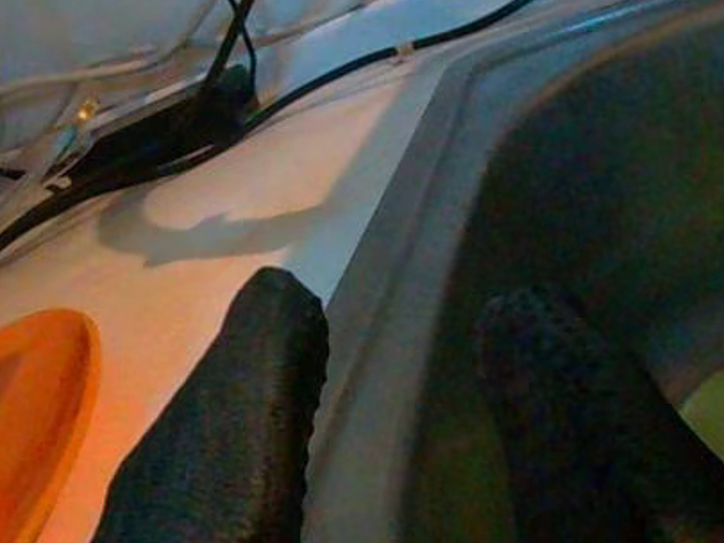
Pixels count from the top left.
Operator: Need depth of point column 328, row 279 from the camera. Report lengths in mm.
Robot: The depth is 228 mm.
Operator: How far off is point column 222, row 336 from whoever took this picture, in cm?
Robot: About 8.7 cm.
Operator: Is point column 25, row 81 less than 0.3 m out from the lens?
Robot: no
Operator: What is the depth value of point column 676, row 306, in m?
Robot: Looks like 0.315 m.
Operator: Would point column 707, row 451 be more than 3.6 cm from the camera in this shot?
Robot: yes
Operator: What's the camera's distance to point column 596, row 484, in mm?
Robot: 67 mm or so.
